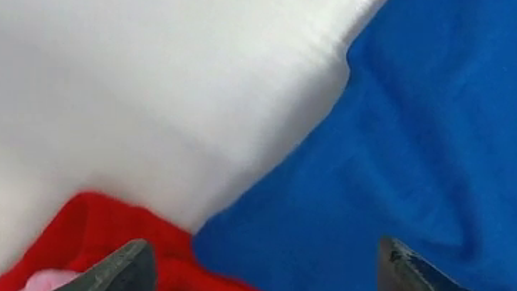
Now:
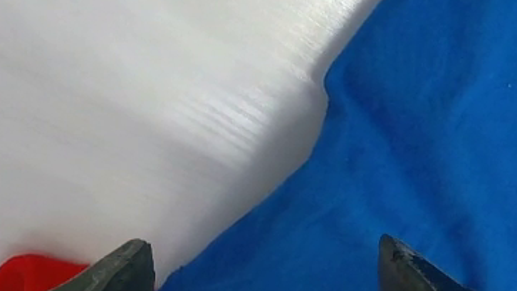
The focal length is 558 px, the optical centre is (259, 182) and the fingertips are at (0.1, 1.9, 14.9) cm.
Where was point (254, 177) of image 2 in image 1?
[283, 134]
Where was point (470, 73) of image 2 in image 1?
[469, 52]
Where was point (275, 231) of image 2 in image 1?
[298, 184]
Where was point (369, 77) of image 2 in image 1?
[383, 53]
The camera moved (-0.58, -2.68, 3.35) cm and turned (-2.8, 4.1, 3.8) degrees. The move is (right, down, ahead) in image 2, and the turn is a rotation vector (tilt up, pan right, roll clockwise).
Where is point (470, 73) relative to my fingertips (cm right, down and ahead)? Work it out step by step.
Same point in image 1: (469, 52)
Lens distortion: small
With the camera's turn undone = (469, 52) rotated by (2.8, -4.1, -3.8) degrees = (417, 14)
Shift in y = 14 - 73 = -59 px
Pixels from centre = 14 - 182 = -168 px
Depth = (focal length · move down - pixels from centre · move ahead) / shift = (558 · (-2.68) - (-168) · 3.35) / (-59) = (-1495.44 - (-562.8)) / (-59) = -932.64 / (-59) = 15.8 cm
Right of the camera = (x - centre x) · depth / focal length = (470 - 259) · 15.8 / 558 = 6.0 cm
Down from the camera = (y - centre y) · depth / focal length = (73 - 182) · 15.8 / 558 = -3.1 cm
Offset = (right, down, depth) - fingertips = (6.0, -3.1, 15.8) - (0.1, 1.9, 14.9) = (5.9, -5.0, 0.9) cm
If I closed now, would that point be between the fingertips? no
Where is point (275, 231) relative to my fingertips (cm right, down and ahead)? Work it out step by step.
Same point in image 1: (298, 184)
Lens distortion: small
With the camera's turn undone = (298, 184) rotated by (2.8, -4.1, -3.8) degrees = (257, 155)
Shift in y = 155 - 231 = -76 px
Pixels from centre = 155 - 182 = -27 px
Depth = (focal length · move down - pixels from centre · move ahead) / shift = (558 · (-2.68) - (-27) · 3.35) / (-76) = (-1495.44 - (-90.45)) / (-76) = -1404.99 / (-76) = 18.5 cm
Right of the camera = (x - centre x) · depth / focal length = (275 - 259) · 18.5 / 558 = 0.5 cm
Down from the camera = (y - centre y) · depth / focal length = (231 - 182) · 18.5 / 558 = 1.6 cm
Offset = (right, down, depth) - fingertips = (0.5, 1.6, 18.5) - (0.1, 1.9, 14.9) = (0.4, -0.3, 3.6) cm
If I closed now, would that point be between the fingertips? no
